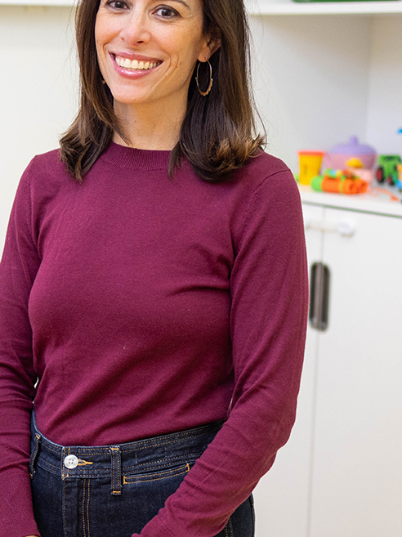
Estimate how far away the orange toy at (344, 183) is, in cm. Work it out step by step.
Opposite edges: (320, 182), (368, 187)
True size ≈ 10.9 cm
Apparent size = √((368 - 320)² + (187 - 182)²) = 48 px
Focal length ≈ 1160 px
Distance from the camera = focal length × true size / apparent size = 1160 × 10.9 / 48 = 263.4 cm
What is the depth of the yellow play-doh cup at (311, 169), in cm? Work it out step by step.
Opposite edges: (309, 150), (309, 184)
True size ≈ 8.2 cm
Apparent size = 184 - 150 = 34 px
Distance from the camera = focal length × true size / apparent size = 1160 × 8.2 / 34 = 279.8 cm
